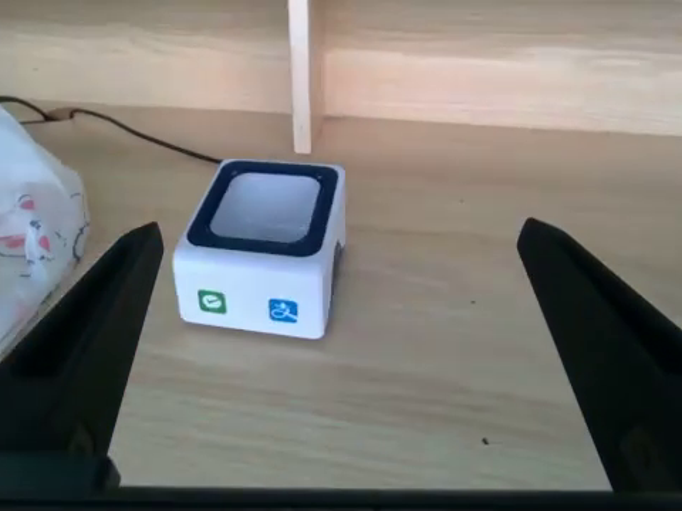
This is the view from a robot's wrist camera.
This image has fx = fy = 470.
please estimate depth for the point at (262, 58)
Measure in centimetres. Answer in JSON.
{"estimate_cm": 50.8}
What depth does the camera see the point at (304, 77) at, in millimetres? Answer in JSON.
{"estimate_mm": 420}
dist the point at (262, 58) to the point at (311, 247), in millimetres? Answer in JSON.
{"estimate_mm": 340}
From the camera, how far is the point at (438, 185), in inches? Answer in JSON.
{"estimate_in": 16.5}
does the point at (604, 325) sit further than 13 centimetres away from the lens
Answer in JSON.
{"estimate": false}
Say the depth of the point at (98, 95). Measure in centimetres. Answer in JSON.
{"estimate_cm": 57.4}
